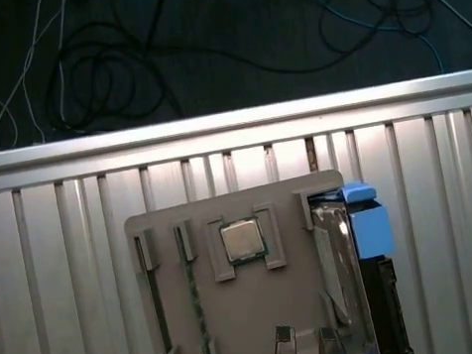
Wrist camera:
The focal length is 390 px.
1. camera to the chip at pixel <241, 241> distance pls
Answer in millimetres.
About 354 mm
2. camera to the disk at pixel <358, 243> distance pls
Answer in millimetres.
About 216 mm
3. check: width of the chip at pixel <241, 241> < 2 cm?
Nope
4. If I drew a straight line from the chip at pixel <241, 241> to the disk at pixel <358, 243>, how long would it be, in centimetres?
About 15.9 cm
